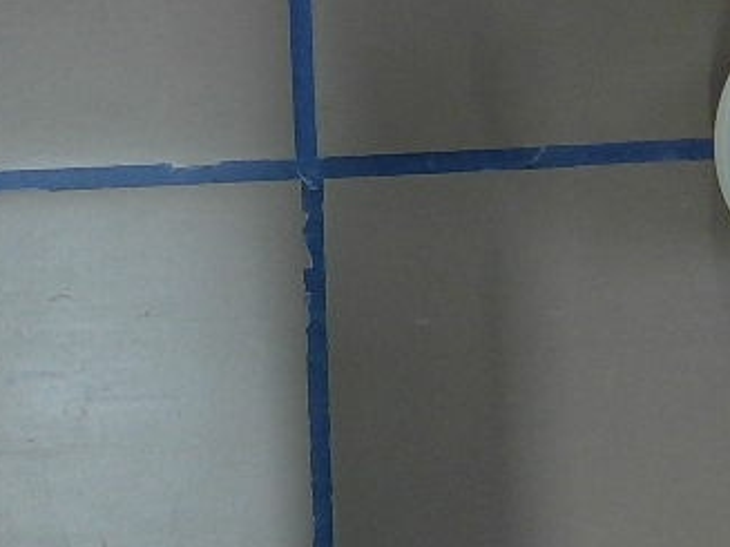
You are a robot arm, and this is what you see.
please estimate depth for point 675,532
52.7 centimetres

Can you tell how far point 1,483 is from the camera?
48.4 centimetres

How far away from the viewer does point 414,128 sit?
47.8 centimetres

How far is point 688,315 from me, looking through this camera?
50.9 centimetres

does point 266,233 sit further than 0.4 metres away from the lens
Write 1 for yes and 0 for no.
1

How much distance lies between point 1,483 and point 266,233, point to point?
17.6 centimetres

